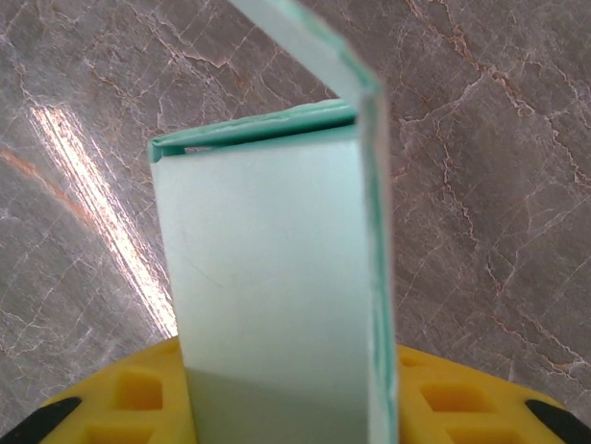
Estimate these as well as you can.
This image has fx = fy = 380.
the paper box at pixel (x=269, y=277) observed depth: 65 mm
the marbled desk at pixel (x=510, y=133) observed depth: 159 mm
the spot at pixel (x=338, y=386) observed depth: 67 mm
the spot at pixel (x=464, y=52) observed depth: 155 mm
the spot at pixel (x=147, y=279) observed depth: 180 mm
the spot at pixel (x=240, y=234) observed depth: 65 mm
